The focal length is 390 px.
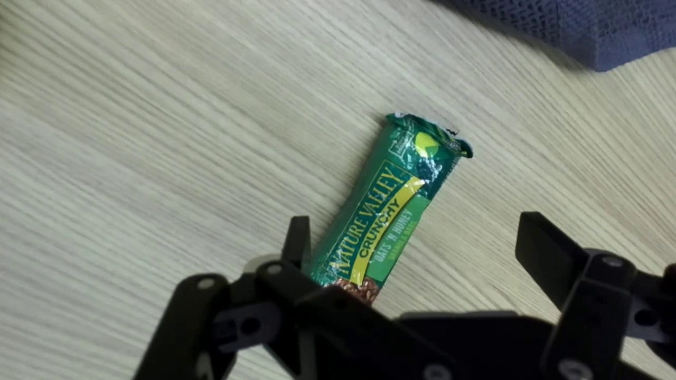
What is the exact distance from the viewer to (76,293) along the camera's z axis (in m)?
0.20

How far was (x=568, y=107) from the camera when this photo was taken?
0.24m

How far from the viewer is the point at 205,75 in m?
0.19

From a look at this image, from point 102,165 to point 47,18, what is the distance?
6.7 centimetres

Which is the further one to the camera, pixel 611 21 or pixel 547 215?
pixel 547 215

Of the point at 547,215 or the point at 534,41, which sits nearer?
the point at 534,41

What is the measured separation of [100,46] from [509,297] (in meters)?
0.28

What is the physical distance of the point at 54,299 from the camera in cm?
19.8

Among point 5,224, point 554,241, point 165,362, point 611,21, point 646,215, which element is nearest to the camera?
point 165,362

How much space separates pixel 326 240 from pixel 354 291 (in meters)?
0.03

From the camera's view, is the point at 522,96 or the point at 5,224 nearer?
the point at 5,224

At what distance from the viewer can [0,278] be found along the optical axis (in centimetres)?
18.9

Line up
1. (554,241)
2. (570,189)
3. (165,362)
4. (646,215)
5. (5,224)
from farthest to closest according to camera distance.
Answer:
(646,215)
(570,189)
(5,224)
(554,241)
(165,362)

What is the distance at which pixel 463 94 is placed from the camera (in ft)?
0.72

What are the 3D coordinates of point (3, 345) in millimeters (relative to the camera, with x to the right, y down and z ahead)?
(-173, 82, 198)

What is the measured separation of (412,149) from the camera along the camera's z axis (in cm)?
19.6

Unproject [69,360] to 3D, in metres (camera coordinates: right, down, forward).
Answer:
(-0.146, 0.095, 0.208)

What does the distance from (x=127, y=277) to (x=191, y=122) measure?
0.295ft

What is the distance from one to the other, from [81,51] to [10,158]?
5.9 centimetres

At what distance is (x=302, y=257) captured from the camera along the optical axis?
124 millimetres

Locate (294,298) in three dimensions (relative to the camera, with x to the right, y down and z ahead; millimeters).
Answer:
(-12, 29, 98)

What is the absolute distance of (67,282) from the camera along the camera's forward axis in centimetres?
19.7
